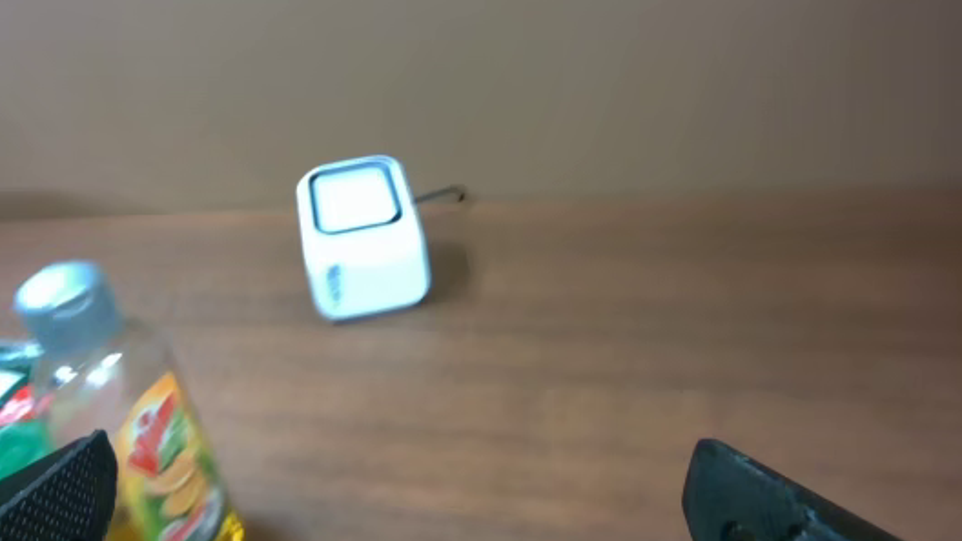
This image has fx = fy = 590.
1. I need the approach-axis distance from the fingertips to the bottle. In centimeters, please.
11.0
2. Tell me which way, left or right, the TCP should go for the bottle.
left
